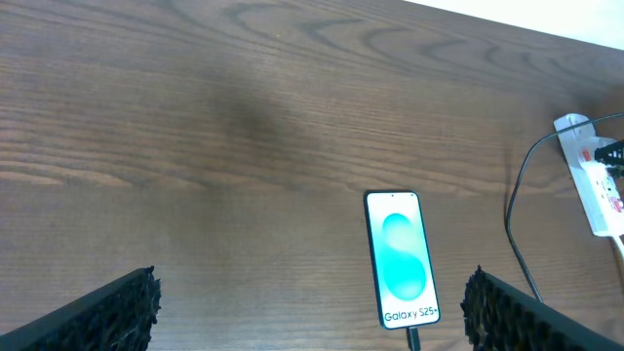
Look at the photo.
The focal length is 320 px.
Q: how far are the fingertips from the phone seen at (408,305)? Round it. Write numbers in words.
A: thirty-one centimetres
